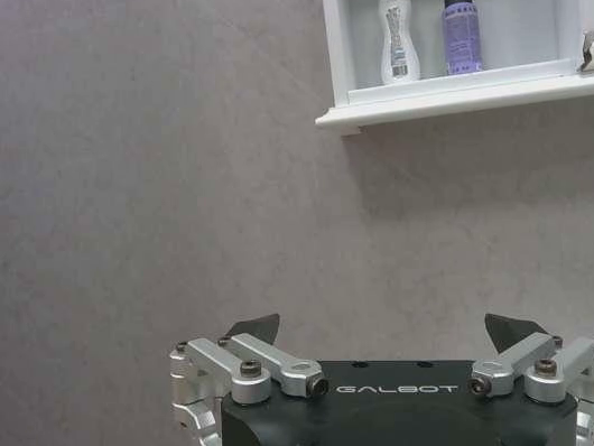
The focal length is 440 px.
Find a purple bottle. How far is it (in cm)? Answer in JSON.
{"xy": [462, 42], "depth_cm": 54.1}
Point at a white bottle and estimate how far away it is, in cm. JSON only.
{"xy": [399, 58], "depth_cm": 55.1}
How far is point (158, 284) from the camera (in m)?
0.727
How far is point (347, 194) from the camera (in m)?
0.650
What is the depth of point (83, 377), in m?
0.777
